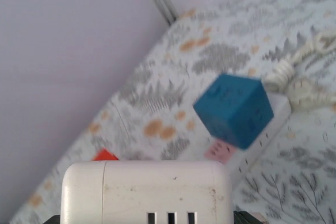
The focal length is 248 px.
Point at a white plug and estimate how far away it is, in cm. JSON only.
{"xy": [144, 201], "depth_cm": 7.8}
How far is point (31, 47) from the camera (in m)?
0.54
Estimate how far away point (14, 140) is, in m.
0.56
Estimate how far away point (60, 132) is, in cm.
61.9
